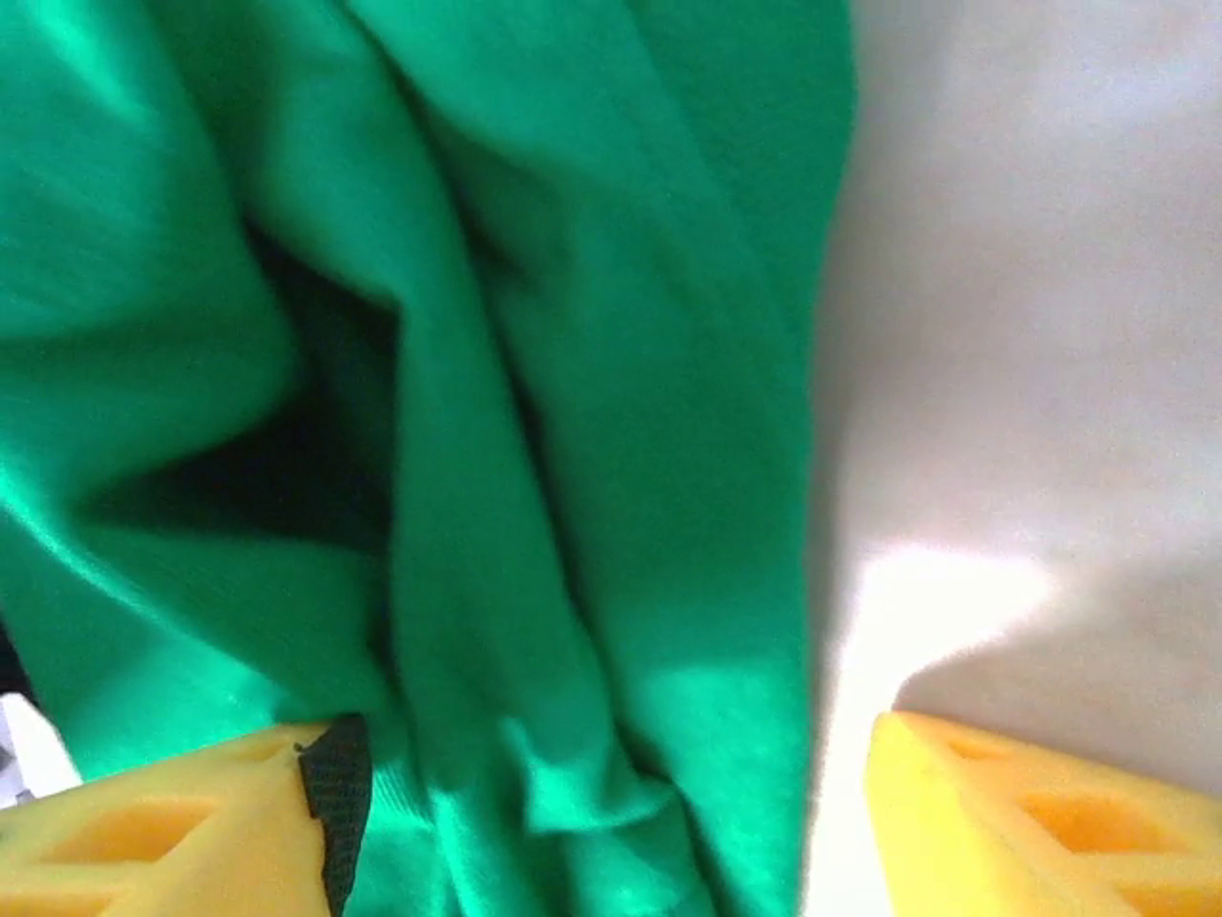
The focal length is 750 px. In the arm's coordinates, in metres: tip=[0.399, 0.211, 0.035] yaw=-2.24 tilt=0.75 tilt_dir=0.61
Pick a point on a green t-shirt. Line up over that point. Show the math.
Green t-shirt: at (405, 304)
Spot straight below the gripper: (656, 722)
Error right in the image ≈ -0.021 m
Error up in the image ≈ 0.055 m
Image right, in the arm's axes = (cos(yaw), sin(yaw)) = (cos(-2.24), sin(-2.24)) = (-0.620, -0.784)
Image up, in the arm's axes = (-sin(yaw), cos(yaw)) = (0.784, -0.620)
Move = error right * image right + error up * image up = -0.021 * (-0.620, -0.784) + 0.055 * (0.784, -0.620) = (0.056, -0.018) m
Goal = tip + move = (0.399, 0.211) + (0.056, -0.018) = (0.455, 0.193) m
Length of the move = sqrt(0.056^2 + (-0.018)^2) = 0.059 m
Lined up before the move (within 0.02 m)? 0.059 >= 0.02, so no
